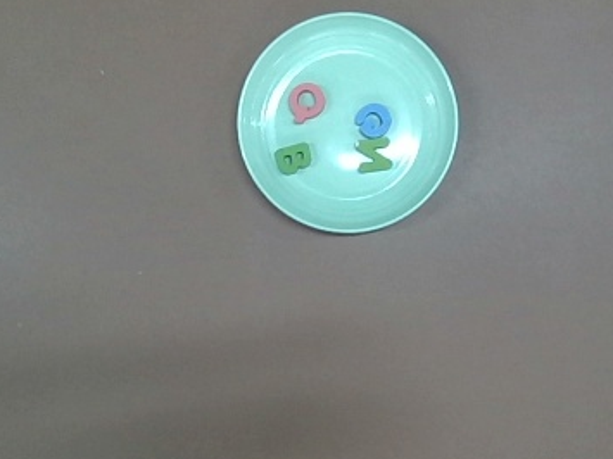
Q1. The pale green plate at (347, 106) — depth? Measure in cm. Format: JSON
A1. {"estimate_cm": 61.5}

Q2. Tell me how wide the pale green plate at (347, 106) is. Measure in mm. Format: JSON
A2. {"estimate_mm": 198}

